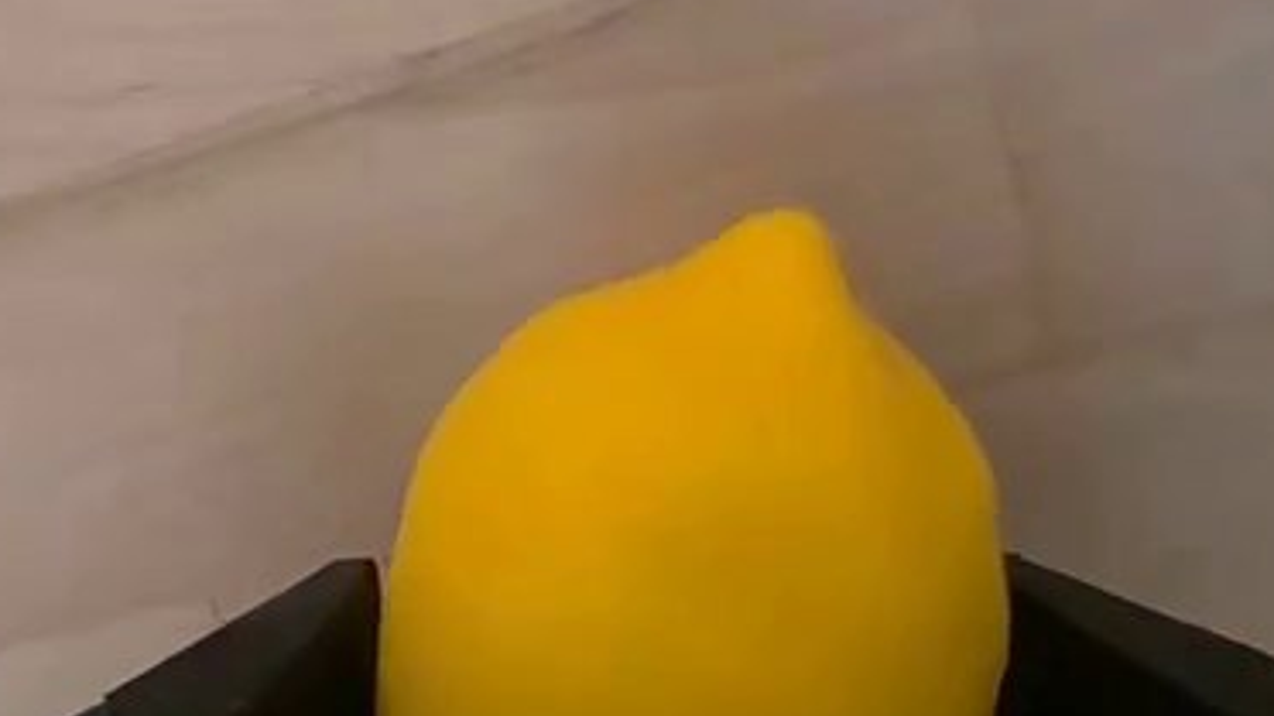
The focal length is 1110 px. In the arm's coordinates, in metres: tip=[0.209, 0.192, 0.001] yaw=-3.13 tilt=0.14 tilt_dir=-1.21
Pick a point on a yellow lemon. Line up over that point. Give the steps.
Yellow lemon: at (696, 635)
Where the gripper would land: (667, 623)
Error right in the picture ≈ 0.001 m
Error up in the picture ≈ 0.011 m
Picture right, in the arm's axes = (cos(yaw), sin(yaw)) = (cos(-3.13), sin(-3.13)) = (-1.000, -0.012)
Picture up, in the arm's axes = (-sin(yaw), cos(yaw)) = (0.012, -1.000)
Move = error right × picture right + error up × picture up = 0.001 × (-1.000, -0.012) + 0.011 × (0.012, -1.000) = (-0.001, -0.011) m
Goal = tip + move = (0.209, 0.192) + (-0.001, -0.011) = (0.208, 0.181) m
Length of the move = √((-0.001)² + (-0.011)²) = 0.011 m
Lined up to begin with (within 0.02 m)? 0.011 < 0.02, so yes
